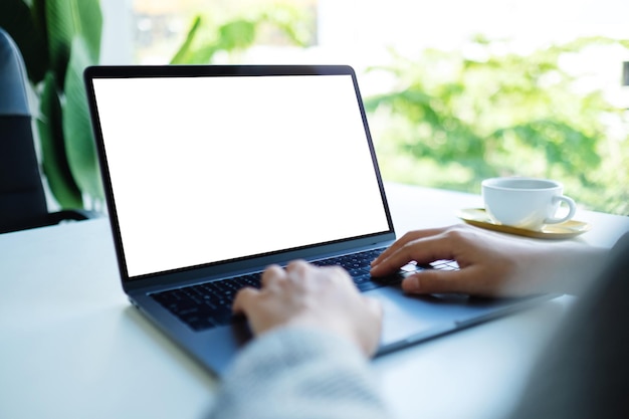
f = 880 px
the yellow saucer seen at (544, 233) span: 5.6 in
the laptop keyboard seen at (225, 290) len: 9.7 in
the yellow saucer seen at (544, 233) → the white coffee cup seen at (526, 202) length: 1.5 in
camera-nearest of the yellow saucer seen at (544, 233) and the laptop keyboard seen at (225, 290): the laptop keyboard
the white coffee cup seen at (526, 202) real-world length: 3.8 in
the laptop seen at (247, 195) physical width: 11.2 in
